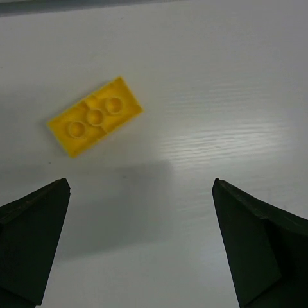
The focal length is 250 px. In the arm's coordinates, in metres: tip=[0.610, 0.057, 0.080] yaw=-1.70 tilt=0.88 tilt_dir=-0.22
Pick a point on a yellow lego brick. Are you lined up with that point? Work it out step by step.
Yellow lego brick: at (95, 117)
Spot straight below the gripper: (134, 177)
Error right in the image: about -0.029 m
Error up in the image: about 0.046 m
Image right, in the arm's axes = (cos(yaw), sin(yaw)) = (cos(-1.70), sin(-1.70)) = (-0.129, -0.992)
Image up, in the arm's axes = (-sin(yaw), cos(yaw)) = (0.992, -0.129)
Move = error right * image right + error up * image up = -0.029 * (-0.129, -0.992) + 0.046 * (0.992, -0.129) = (0.049, 0.023) m
Target = tip + move = (0.610, 0.057) + (0.049, 0.023) = (0.659, 0.080) m
Distance to move = sqrt(0.049^2 + 0.023^2) = 0.054 m
Lined up (within 0.02 m)? 0.054 >= 0.02, so no
